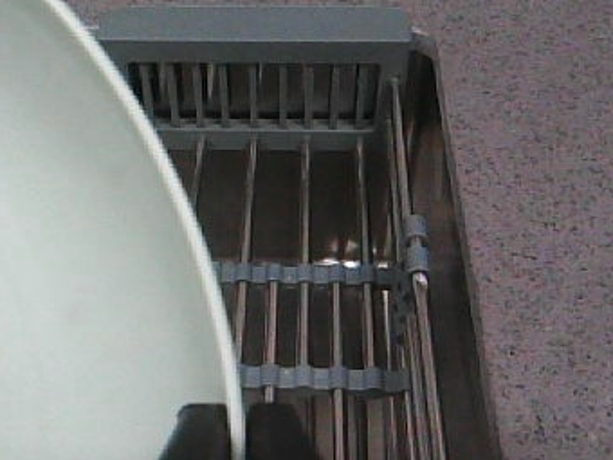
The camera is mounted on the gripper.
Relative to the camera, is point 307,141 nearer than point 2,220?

no

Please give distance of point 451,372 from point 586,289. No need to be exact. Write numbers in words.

three inches

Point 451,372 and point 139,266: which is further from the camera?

point 451,372

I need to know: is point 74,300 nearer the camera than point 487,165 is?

yes

